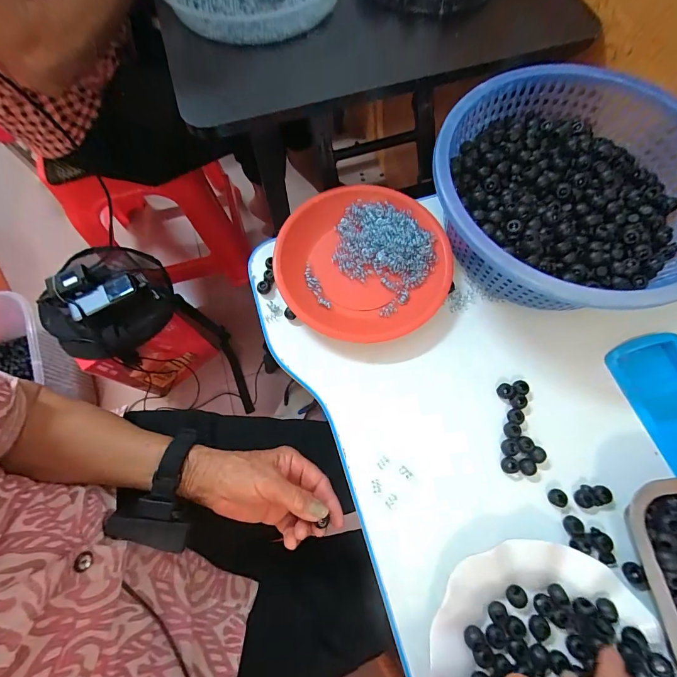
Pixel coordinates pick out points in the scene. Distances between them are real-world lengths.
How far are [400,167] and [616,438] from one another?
1.20 metres

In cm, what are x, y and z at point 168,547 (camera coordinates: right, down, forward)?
(-15.8, 19.2, 33.1)

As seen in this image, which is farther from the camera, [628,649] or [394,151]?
[394,151]

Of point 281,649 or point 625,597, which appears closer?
point 625,597

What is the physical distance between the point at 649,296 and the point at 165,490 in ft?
1.51

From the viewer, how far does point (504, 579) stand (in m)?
0.31

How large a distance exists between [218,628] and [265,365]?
66.3cm

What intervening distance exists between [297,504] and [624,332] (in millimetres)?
387

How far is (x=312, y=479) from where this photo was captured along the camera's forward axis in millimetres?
365

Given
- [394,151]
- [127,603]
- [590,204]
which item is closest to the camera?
[127,603]

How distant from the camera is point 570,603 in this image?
0.30 m

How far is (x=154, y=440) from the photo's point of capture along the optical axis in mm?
364

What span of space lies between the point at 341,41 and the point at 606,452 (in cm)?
52.9

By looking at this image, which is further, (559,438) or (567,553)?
(559,438)

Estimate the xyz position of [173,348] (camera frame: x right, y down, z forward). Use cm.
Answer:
(-39.8, 2.0, 83.8)

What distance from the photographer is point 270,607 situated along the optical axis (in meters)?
0.43

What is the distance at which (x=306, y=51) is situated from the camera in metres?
0.42

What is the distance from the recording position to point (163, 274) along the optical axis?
0.76 m

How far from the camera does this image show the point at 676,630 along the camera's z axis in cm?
28.2

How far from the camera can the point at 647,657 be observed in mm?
289

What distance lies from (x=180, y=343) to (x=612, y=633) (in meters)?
0.84

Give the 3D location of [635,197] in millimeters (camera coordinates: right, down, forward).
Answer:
(304, -146, 365)

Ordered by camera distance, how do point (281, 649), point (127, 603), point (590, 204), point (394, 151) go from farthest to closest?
point (394, 151), point (281, 649), point (590, 204), point (127, 603)
